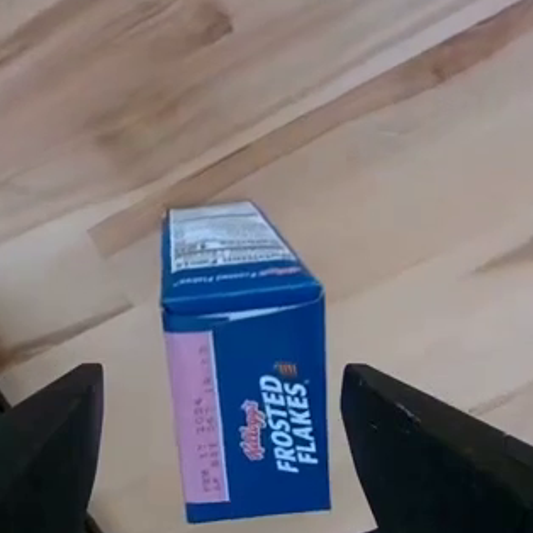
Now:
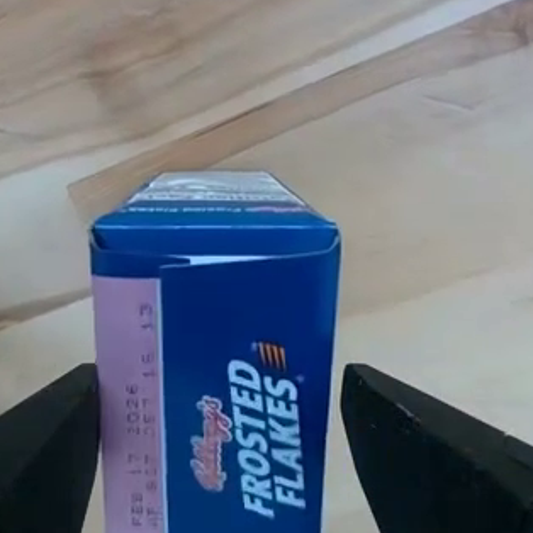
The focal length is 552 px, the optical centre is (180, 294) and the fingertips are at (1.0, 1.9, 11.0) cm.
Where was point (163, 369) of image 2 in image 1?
[217, 386]
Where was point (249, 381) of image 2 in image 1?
[274, 387]
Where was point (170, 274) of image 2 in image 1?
[218, 328]
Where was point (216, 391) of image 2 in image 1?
[253, 396]
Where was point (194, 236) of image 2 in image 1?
[230, 300]
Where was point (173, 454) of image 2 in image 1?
[228, 440]
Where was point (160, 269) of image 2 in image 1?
[211, 325]
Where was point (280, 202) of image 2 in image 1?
[279, 261]
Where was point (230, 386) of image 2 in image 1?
[261, 392]
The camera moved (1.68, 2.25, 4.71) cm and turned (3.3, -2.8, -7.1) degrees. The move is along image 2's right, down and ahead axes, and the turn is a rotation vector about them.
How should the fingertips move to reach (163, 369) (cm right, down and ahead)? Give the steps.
Same point in image 1: (217, 386)
Lens distortion: small
Corrected for the turn = (217, 386) rotated by (-3.3, 2.8, 7.1) degrees = (231, 425)
Disparity in x = 231 - 163 = 68 px
Pixels from centre = 231 - 180 = 51 px
Depth = (focal length * move right - pixels from centre * move ahead) / disparity = (552 * 1.68 - 51 * 4.71) / 68 = (927.36 - 240.21) / 68 = 687.15 / 68 = 10.1 cm
Right of the camera = (x - centre x) * depth / focal length = (163 - 180) * 10.1 / 552 = -0.3 cm
Down from the camera = (y - centre y) * depth / focal length = (369 - 294) * 10.1 / 552 = 1.4 cm
Offset = (right, down, depth) - fingertips = (-0.3, 1.4, 10.1) - (1.0, 1.9, 11.0) = (-1.3, -0.5, -0.9) cm
Between the fingers? yes
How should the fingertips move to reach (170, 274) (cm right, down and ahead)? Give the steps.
Same point in image 1: (218, 328)
Lens distortion: small
Corrected for the turn = (218, 328) rotated by (-3.3, 2.8, 7.1) degrees = (239, 366)
Disparity in y = 366 - 274 = 92 px
Pixels from centre = 366 - 294 = 72 px
Depth = (focal length * move down - pixels from centre * move ahead) / disparity = (552 * 2.25 - 72 * 4.71) / 92 = (1242 - 339.12) / 92 = 902.88 / 92 = 9.8 cm
Right of the camera = (x - centre x) * depth / focal length = (170 - 180) * 9.8 / 552 = -0.2 cm
Down from the camera = (y - centre y) * depth / focal length = (274 - 294) * 9.8 / 552 = -0.4 cm
Offset = (right, down, depth) - fingertips = (-0.2, -0.4, 9.8) - (1.0, 1.9, 11.0) = (-1.2, -2.3, -1.2) cm
Between the fingers? no
